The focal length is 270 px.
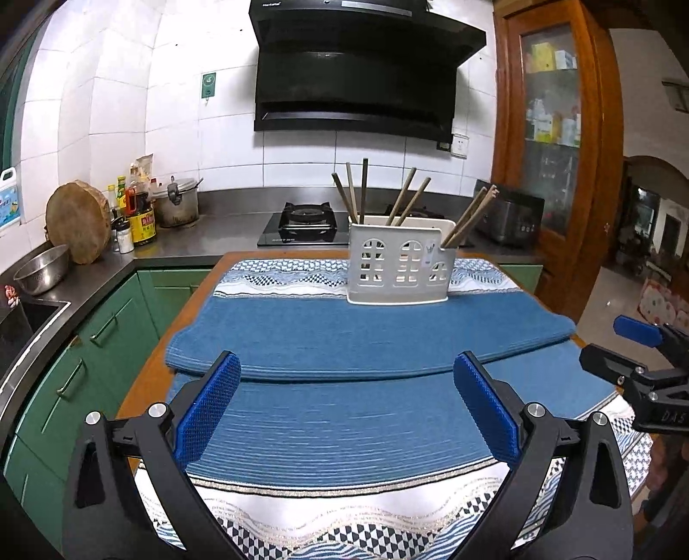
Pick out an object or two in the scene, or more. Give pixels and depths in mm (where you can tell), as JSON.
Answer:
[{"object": "round wooden board", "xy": [78, 226]}, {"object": "white plastic utensil holder", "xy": [401, 267], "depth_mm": 438}, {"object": "gas hob", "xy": [308, 220], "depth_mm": 933}, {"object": "blue cloth", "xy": [366, 336], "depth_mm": 384}]

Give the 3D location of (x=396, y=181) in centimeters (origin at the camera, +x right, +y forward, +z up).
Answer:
(23.4, 119.7, 46.5)

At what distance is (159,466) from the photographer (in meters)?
0.040

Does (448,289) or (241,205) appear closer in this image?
(448,289)

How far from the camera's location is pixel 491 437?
0.223 feet

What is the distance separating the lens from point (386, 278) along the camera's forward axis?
0.443 m

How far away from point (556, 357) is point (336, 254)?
1.836 ft

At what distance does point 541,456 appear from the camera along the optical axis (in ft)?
0.141

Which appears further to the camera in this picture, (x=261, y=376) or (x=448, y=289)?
(x=448, y=289)

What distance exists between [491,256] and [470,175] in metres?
0.620

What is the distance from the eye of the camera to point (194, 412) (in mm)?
66

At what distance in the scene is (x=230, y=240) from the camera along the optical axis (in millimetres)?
818

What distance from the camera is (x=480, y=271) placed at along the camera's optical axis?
61.0cm

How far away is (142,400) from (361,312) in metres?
0.364

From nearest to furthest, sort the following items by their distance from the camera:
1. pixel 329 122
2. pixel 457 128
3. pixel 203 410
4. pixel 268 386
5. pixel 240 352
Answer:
pixel 203 410 → pixel 268 386 → pixel 240 352 → pixel 329 122 → pixel 457 128

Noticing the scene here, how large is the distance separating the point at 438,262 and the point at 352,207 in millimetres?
176

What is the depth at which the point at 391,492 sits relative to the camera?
0.605 ft

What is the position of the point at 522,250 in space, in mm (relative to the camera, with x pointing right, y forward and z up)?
(707, 901, 115)
